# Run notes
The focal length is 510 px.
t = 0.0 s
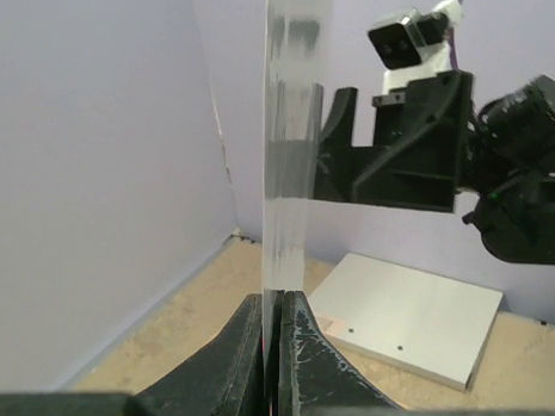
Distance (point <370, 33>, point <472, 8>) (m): 0.343
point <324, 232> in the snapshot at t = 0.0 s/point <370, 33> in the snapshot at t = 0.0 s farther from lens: point <324, 232> in the snapshot at t = 0.0 s
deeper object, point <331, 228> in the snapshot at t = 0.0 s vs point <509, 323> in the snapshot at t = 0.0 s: point <331, 228> in the snapshot at t = 0.0 s
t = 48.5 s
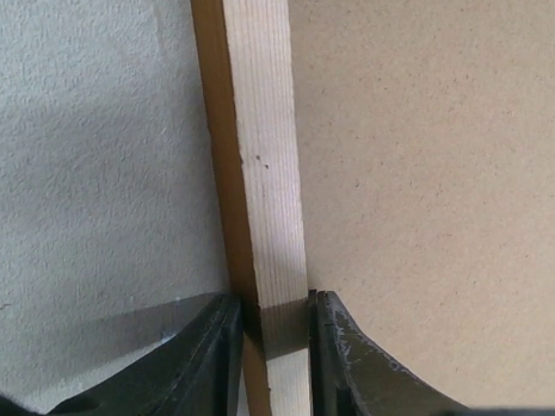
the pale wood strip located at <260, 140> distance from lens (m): 0.120
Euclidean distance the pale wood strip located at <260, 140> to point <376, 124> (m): 0.041
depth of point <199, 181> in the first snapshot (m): 1.064
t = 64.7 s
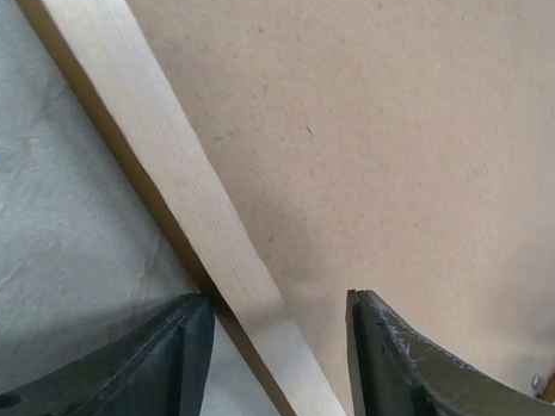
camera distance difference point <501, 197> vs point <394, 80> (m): 0.051
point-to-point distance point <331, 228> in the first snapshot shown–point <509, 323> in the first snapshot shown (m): 0.381
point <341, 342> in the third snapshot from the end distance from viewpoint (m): 0.833
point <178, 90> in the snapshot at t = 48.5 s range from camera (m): 0.123
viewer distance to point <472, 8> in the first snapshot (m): 0.687
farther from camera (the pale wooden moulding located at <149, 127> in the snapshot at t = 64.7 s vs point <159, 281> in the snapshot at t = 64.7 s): point <159, 281> in the snapshot at t = 64.7 s
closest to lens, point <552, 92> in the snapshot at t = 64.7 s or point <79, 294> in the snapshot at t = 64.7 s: point <79, 294> in the snapshot at t = 64.7 s
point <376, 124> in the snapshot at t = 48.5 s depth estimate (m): 0.144
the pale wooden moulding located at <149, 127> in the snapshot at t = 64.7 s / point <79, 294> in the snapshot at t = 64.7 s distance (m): 0.048
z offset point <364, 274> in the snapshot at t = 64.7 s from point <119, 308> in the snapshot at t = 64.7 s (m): 0.039
